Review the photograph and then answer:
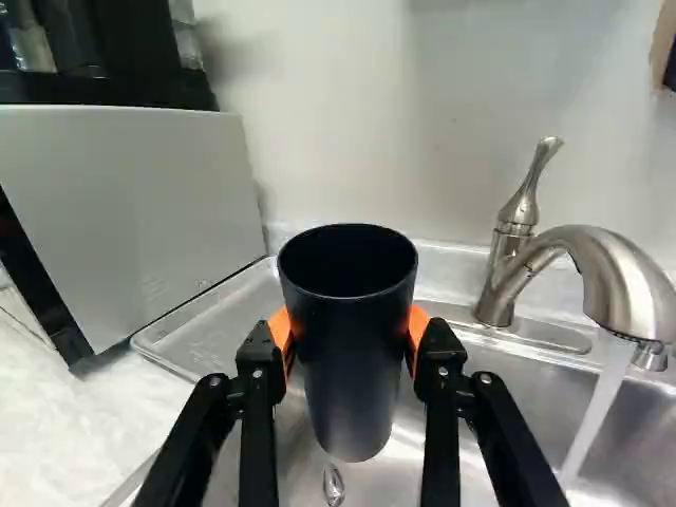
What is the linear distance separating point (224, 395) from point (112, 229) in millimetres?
335

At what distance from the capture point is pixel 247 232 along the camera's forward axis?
0.536 meters

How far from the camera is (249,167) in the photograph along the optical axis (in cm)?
50.7

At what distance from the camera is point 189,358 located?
35.0 cm

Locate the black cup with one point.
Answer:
[352, 358]

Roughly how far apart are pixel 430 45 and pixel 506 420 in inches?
18.87

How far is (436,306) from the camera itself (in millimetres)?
440

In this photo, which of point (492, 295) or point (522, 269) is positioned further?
point (492, 295)

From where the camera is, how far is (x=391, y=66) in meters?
0.400

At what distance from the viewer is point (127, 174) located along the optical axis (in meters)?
0.322

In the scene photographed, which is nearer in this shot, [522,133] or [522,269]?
[522,269]

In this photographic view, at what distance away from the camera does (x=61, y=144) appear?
260mm

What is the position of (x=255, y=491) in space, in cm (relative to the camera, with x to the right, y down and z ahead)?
(-3.0, 7.2, 7.9)

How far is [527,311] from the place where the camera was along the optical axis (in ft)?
1.397

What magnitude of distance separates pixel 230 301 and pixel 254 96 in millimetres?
418

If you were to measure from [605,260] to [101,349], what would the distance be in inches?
21.34

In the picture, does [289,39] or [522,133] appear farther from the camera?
[289,39]

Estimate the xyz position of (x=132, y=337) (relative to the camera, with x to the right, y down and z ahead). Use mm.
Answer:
(-311, 104, 359)
